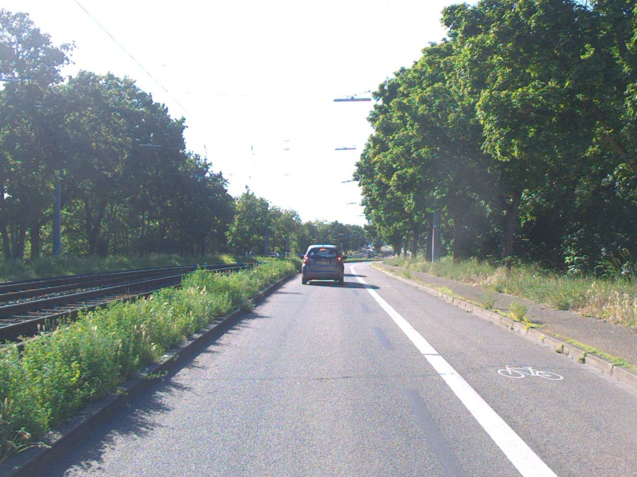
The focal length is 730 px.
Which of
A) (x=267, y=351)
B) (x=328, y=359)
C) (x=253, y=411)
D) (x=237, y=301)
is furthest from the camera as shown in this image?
(x=237, y=301)

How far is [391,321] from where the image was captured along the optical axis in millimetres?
14521

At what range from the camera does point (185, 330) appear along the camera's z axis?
10814 mm

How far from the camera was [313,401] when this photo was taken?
7.15m

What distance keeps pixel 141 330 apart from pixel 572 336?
264 inches

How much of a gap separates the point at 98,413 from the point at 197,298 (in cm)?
764

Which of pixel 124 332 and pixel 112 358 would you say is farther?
pixel 124 332

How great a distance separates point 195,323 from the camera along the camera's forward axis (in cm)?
1096

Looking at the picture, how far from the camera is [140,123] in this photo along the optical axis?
59.6m

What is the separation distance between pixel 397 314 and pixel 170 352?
307 inches

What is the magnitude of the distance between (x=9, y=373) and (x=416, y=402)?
3.67 m

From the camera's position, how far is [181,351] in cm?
940

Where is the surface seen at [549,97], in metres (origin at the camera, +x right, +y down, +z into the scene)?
(4.53, -2.65, 14.24)

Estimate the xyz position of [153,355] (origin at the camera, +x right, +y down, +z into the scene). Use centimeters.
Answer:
(-191, 129, 854)

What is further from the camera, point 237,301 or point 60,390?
point 237,301

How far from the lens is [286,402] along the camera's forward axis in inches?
278

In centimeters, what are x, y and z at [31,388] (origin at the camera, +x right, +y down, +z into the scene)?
(-213, 106, 551)

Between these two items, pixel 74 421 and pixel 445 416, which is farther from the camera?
pixel 445 416

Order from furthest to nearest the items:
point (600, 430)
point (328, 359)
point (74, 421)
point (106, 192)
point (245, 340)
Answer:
point (106, 192) → point (245, 340) → point (328, 359) → point (600, 430) → point (74, 421)

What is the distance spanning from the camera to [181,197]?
6949 cm

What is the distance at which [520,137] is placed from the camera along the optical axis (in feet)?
48.9

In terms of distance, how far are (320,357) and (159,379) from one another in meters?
2.45

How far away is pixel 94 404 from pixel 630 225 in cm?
2503
